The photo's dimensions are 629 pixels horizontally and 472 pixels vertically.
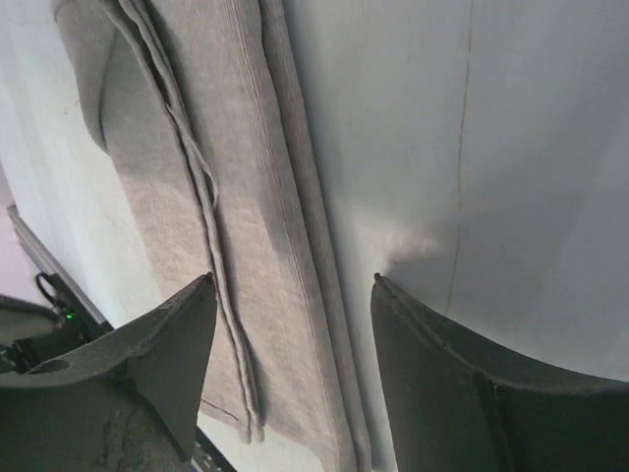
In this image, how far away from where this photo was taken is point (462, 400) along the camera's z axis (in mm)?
70

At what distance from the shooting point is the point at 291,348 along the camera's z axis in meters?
0.201

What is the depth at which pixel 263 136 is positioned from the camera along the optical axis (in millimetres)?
150

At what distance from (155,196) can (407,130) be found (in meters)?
0.161

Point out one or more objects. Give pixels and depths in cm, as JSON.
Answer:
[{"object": "cloth folds", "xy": [242, 178], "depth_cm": 17.5}]

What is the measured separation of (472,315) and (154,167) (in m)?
0.176

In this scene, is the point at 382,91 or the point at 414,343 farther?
the point at 382,91

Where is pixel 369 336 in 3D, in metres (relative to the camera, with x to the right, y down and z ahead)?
(0.021, 0.039, 0.167)

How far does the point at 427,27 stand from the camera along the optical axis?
0.109 m

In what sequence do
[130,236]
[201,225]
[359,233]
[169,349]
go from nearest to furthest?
[169,349]
[359,233]
[201,225]
[130,236]

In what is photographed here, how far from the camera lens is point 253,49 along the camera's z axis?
13.9 centimetres

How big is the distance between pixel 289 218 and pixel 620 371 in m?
0.108

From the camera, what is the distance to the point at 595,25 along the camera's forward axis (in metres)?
0.086

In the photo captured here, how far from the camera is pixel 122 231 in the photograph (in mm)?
326

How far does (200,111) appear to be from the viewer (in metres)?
0.177

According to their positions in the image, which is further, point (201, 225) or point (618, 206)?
point (201, 225)

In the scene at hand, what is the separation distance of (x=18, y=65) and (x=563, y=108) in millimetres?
442

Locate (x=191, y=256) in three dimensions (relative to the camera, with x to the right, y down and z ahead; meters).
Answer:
(-0.069, 0.011, 0.232)
